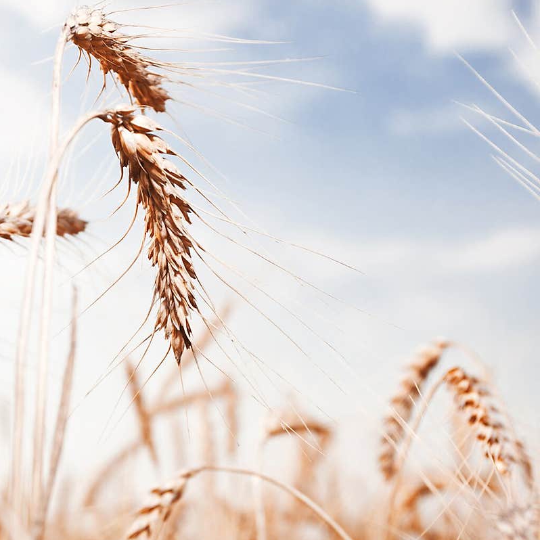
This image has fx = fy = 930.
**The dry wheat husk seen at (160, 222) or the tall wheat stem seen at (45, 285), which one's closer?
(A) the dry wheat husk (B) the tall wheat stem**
B

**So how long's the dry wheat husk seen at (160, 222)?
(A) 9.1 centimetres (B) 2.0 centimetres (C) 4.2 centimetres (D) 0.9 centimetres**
A

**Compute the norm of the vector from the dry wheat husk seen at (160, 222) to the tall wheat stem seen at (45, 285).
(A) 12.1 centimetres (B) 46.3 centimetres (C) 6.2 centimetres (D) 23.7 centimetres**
C

